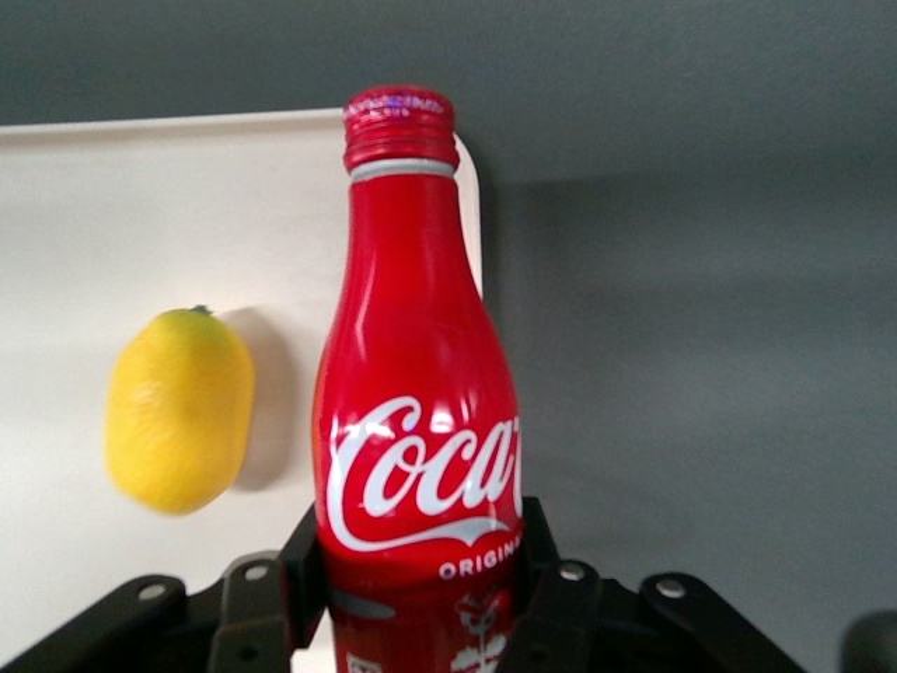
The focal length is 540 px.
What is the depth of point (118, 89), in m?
0.227
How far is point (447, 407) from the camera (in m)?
0.110
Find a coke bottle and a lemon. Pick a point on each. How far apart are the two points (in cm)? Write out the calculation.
Coke bottle: pixel (416, 393), depth ≈ 11.0 cm
Lemon: pixel (181, 411), depth ≈ 19.3 cm
Gap in the image plane ≈ 9.2 cm
Depth gap = 19.3 - 11.0 = 8.3 cm
Straight-line distance = √(gap in the image plane² + depth gap²) = √(9.2² + 8.3²) = 12.4 cm
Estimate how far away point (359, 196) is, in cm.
12.0
